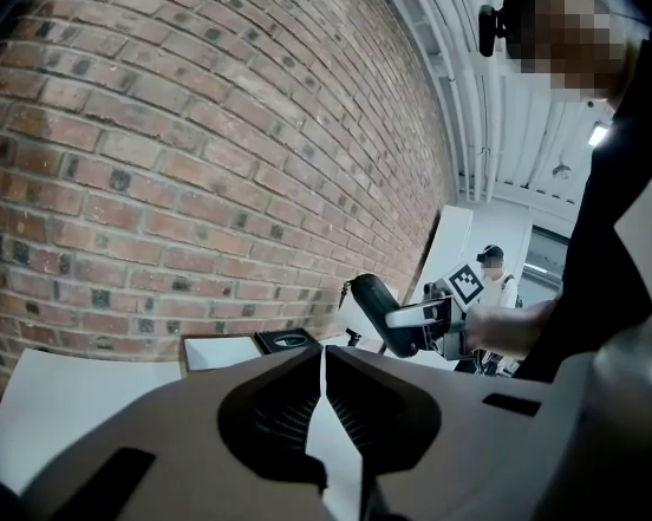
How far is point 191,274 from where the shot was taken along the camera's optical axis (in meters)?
0.345

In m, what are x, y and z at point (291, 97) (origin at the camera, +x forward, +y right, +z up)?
(0.350, -0.086, 0.415)

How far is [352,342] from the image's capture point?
64.7 cm

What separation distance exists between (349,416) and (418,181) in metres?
1.274

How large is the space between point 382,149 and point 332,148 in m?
0.304

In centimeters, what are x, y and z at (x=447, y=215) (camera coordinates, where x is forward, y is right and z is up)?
(145.0, 112.2, 40.9)

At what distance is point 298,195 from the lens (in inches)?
18.72

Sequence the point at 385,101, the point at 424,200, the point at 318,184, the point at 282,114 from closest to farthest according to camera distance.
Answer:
the point at 282,114, the point at 318,184, the point at 385,101, the point at 424,200

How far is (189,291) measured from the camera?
34.9 cm

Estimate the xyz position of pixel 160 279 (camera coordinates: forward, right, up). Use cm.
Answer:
(29.5, -35.3, -4.3)

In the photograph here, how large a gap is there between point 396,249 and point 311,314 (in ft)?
2.270

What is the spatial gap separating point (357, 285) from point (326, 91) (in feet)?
1.820

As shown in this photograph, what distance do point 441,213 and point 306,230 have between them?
1787 mm

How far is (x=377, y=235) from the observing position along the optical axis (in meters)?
0.856

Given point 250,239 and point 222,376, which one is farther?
point 250,239

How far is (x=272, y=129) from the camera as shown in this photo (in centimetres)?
35.7

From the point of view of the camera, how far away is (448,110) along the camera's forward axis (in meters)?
1.086

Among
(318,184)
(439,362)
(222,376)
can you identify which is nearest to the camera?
(222,376)

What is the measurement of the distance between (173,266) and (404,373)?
436 millimetres

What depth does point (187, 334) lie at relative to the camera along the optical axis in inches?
14.44

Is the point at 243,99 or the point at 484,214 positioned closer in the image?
the point at 243,99

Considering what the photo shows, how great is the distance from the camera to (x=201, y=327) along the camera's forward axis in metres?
0.391

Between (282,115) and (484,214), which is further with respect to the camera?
(484,214)
